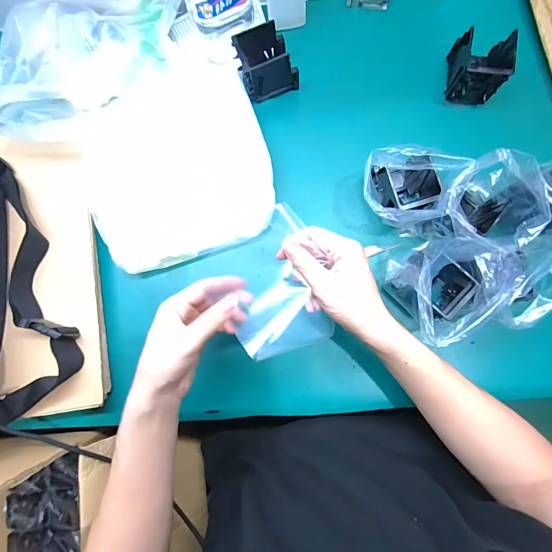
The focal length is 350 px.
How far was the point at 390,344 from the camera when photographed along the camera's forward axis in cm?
33.8

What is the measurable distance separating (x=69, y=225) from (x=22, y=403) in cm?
22.6

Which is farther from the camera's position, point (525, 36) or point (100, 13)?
point (525, 36)

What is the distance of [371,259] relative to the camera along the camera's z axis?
0.465m

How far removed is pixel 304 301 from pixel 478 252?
0.204 m

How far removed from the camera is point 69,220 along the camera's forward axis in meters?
0.461

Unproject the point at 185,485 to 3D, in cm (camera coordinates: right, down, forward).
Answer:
(-14.1, 32.7, 54.6)

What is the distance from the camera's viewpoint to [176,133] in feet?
1.668

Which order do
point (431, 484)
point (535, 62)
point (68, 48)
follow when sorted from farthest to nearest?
1. point (535, 62)
2. point (68, 48)
3. point (431, 484)

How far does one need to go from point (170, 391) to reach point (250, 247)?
0.702 ft

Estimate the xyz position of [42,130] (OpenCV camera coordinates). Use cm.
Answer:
(-28.6, -17.8, 42.8)

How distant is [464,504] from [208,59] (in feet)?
2.020

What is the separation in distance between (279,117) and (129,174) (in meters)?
0.233

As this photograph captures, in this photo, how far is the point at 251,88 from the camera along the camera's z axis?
1.586ft

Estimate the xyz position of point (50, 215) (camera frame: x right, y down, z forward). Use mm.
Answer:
(-295, -80, 459)

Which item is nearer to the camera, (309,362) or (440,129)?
(309,362)

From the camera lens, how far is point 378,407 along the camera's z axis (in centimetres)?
43.3

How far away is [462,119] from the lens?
49.2 centimetres

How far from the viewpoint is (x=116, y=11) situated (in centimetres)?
44.5

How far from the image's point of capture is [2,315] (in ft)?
1.443

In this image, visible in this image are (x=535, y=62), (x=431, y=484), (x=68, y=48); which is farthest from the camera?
(x=535, y=62)

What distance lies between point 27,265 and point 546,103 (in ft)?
2.316
